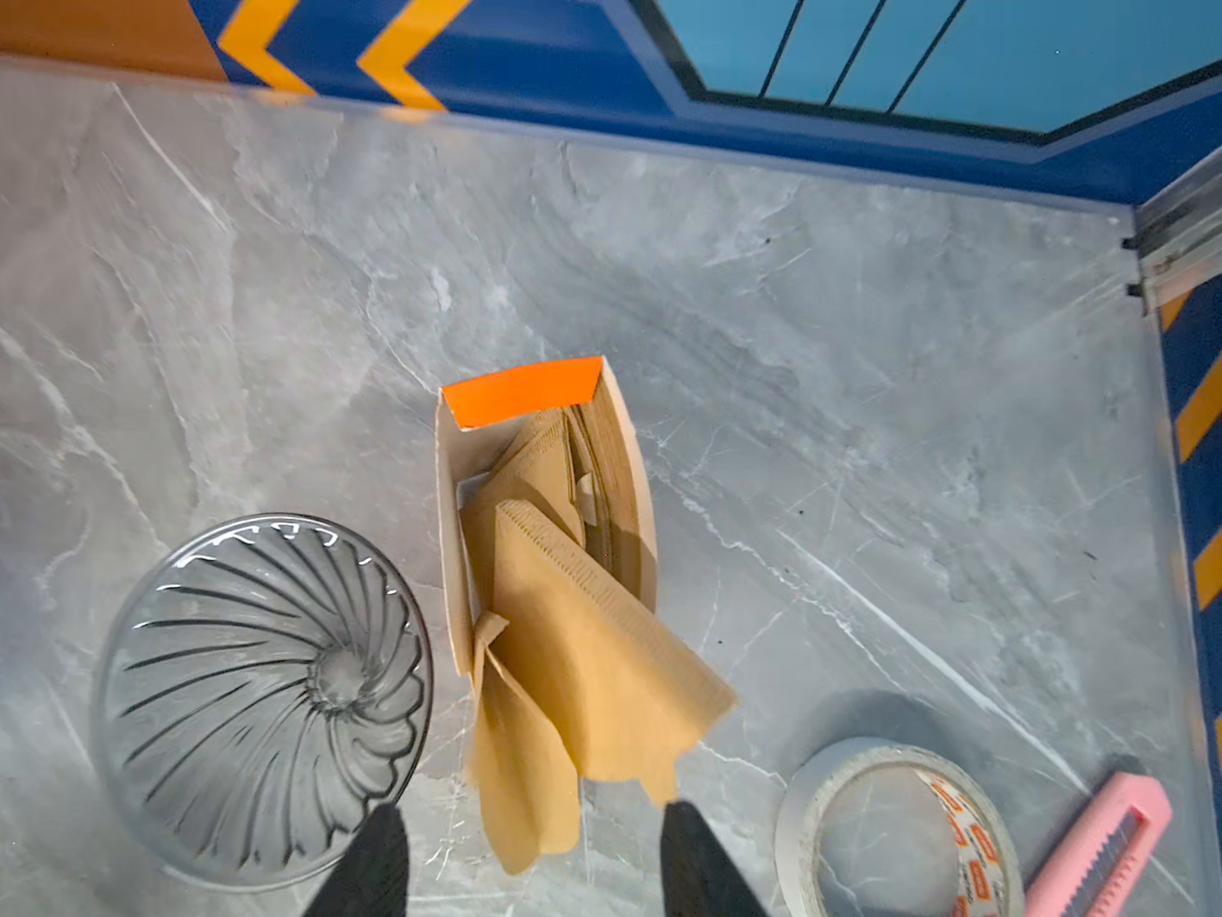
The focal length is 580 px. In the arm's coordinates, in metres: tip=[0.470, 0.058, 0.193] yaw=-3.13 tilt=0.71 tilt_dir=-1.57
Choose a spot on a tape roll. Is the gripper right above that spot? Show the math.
Tape roll: at (975, 874)
Where the gripper would land: (533, 745)
Offset right in the image ≈ 0.190 m
Offset up in the image ≈ -0.059 m
Image right, in the arm's axes = (cos(yaw), sin(yaw)) = (cos(-3.13), sin(-3.13)) = (-1.000, -0.012)
Image up, in the arm's axes = (-sin(yaw), cos(yaw)) = (0.012, -1.000)
Move = offset right × image right + offset up × image up = 0.190 × (-1.000, -0.012) + (-0.059) × (0.012, -1.000) = (-0.191, 0.057) m
Goal = tip + move = (0.470, 0.058) + (-0.191, 0.057) = (0.279, 0.115) m
Length of the move = √((-0.191)² + 0.057²) = 0.199 m
Lined up (within 0.02 m)? 0.199 ≥ 0.02, so no
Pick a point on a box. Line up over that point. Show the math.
Box: at (523, 395)
Where the gripper would land: (533, 745)
Offset right in the image ≈ -0.005 m
Offset up in the image ≈ 0.101 m
Image right, in the arm's axes = (cos(yaw), sin(yaw)) = (cos(-3.13), sin(-3.13)) = (-1.000, -0.012)
Image up, in the arm's axes = (-sin(yaw), cos(yaw)) = (0.012, -1.000)
Move = offset right × image right + offset up × image up = -0.005 × (-1.000, -0.012) + 0.101 × (0.012, -1.000) = (0.006, -0.101) m
Goal = tip + move = (0.470, 0.058) + (0.006, -0.101) = (0.476, -0.043) m
Length of the move = √(0.006² + (-0.101)²) = 0.101 m
Already lined up (within 0.02 m)? 0.101 ≥ 0.02, so no
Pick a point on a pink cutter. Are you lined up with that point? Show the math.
Pink cutter: at (1080, 868)
Where the gripper would land: (533, 745)
Offset right in the image ≈ 0.234 m
Offset up in the image ≈ -0.057 m
Image right, in the arm's axes = (cos(yaw), sin(yaw)) = (cos(-3.13), sin(-3.13)) = (-1.000, -0.012)
Image up, in the arm's axes = (-sin(yaw), cos(yaw)) = (0.012, -1.000)
Move = offset right × image right + offset up × image up = 0.234 × (-1.000, -0.012) + (-0.057) × (0.012, -1.000) = (-0.235, 0.054) m
Goal = tip + move = (0.470, 0.058) + (-0.235, 0.054) = (0.235, 0.112) m
Length of the move = √((-0.235)² + 0.054²) = 0.241 m
Lined up (within 0.02 m)? 0.241 ≥ 0.02, so no
